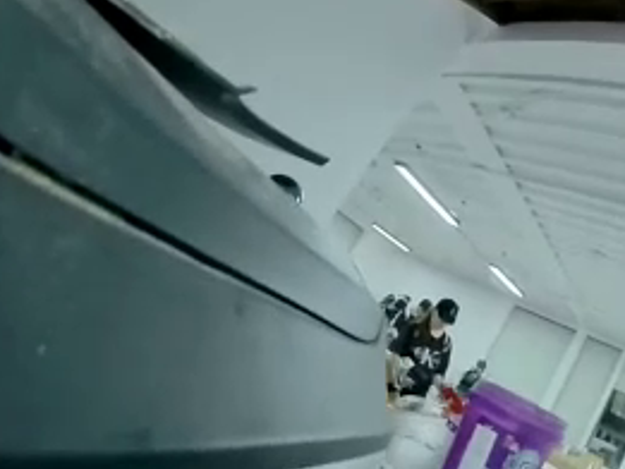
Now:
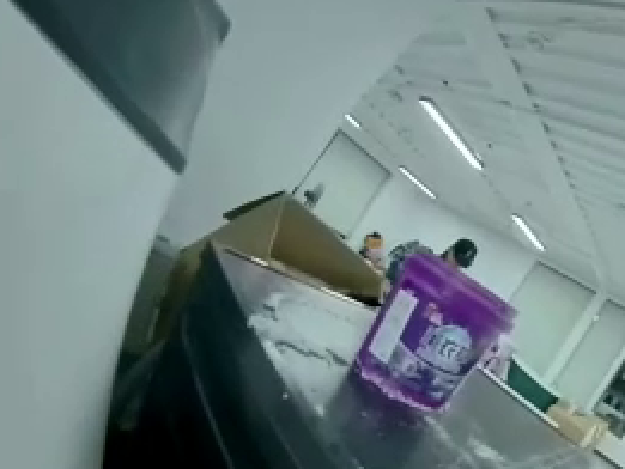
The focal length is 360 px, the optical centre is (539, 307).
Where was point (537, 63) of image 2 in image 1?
[509, 128]
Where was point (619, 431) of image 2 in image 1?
[613, 465]
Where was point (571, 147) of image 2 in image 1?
[544, 201]
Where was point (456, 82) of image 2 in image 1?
[428, 146]
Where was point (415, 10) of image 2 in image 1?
[399, 97]
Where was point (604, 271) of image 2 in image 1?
[583, 311]
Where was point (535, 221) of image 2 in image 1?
[511, 269]
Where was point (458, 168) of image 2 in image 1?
[433, 225]
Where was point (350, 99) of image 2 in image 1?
[344, 188]
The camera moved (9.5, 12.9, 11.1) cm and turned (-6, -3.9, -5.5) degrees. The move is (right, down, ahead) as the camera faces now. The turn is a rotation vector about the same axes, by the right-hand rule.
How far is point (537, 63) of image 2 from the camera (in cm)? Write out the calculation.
In image 1: (509, 128)
Lens distortion: too large to triangulate
Depth ≈ 231.7 cm
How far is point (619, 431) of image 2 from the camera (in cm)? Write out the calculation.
In image 1: (613, 465)
Lens distortion: too large to triangulate
Depth ≈ 458.8 cm
